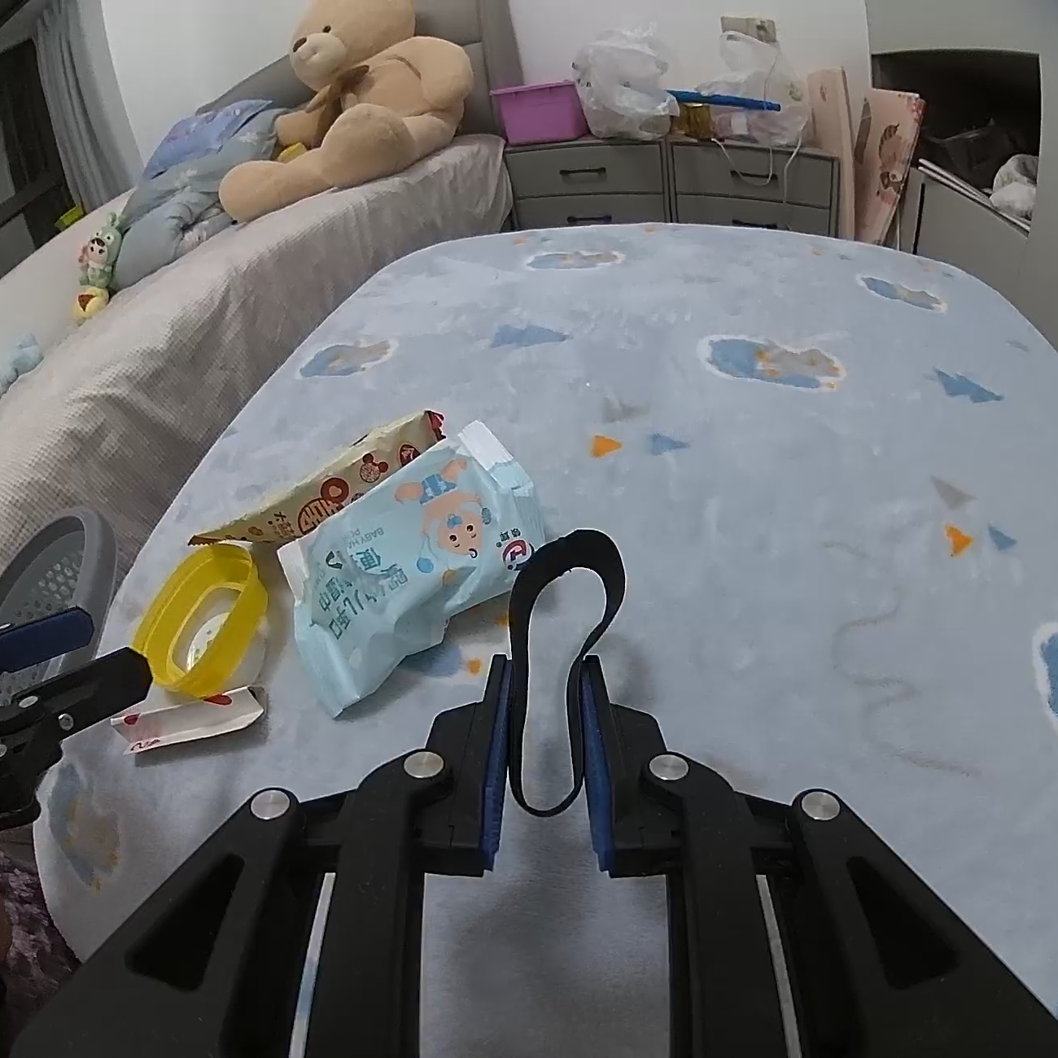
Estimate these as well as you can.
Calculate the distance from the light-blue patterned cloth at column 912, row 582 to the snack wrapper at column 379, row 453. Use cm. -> About 22 cm.
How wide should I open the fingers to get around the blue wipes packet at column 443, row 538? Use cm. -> About 5 cm.
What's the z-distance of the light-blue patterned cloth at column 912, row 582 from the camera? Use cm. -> About 16 cm.
